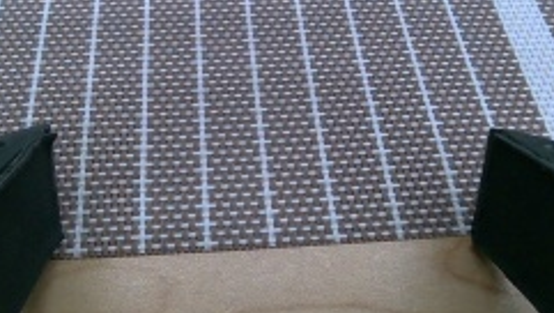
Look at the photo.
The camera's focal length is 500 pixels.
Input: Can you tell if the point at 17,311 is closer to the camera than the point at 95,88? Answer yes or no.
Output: yes
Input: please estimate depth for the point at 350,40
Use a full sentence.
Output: Relative to the camera, the point at 350,40 sits at a depth of 124 mm.
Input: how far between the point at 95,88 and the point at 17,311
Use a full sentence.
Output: Going straight from the point at 95,88 to the point at 17,311 covers 56 mm.
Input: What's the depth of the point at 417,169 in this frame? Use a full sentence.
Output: In camera coordinates, the point at 417,169 has a depth of 110 mm.
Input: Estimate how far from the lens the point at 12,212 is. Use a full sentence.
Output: The point at 12,212 appears at a camera distance of 70 mm.
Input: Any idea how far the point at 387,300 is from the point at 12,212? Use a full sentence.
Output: The distance from the point at 387,300 to the point at 12,212 is 68 mm.
